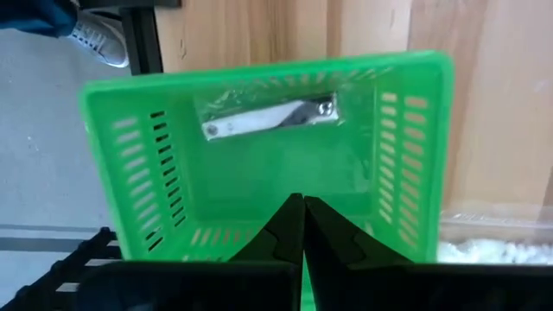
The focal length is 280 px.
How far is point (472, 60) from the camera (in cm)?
15.1
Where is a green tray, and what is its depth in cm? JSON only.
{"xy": [138, 173], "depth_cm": 14.6}
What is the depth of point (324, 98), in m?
0.159
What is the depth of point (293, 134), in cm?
17.2
